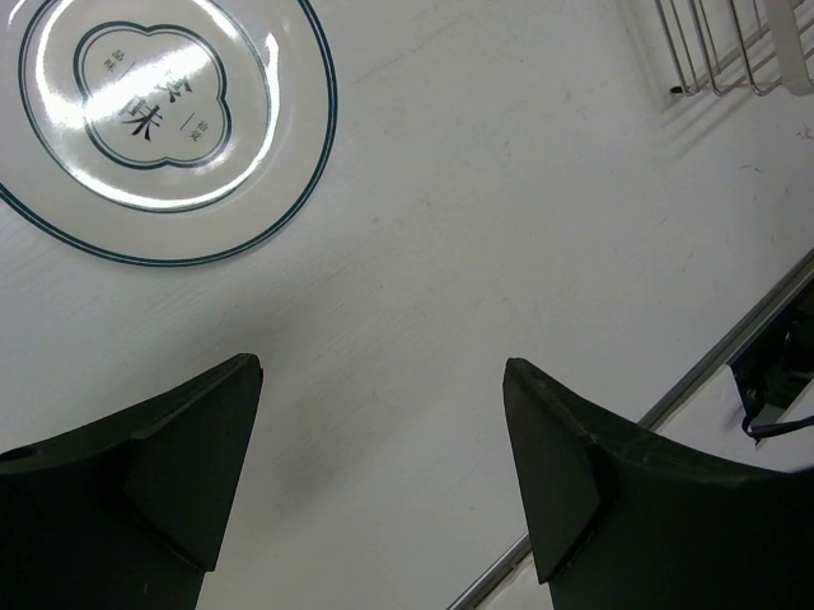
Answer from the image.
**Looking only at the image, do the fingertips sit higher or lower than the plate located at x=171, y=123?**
Lower

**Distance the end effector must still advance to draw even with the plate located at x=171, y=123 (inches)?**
6.6 in

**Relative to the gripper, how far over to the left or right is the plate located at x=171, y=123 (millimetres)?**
Left by 119 mm

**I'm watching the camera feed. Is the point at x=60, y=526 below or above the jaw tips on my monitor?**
Below

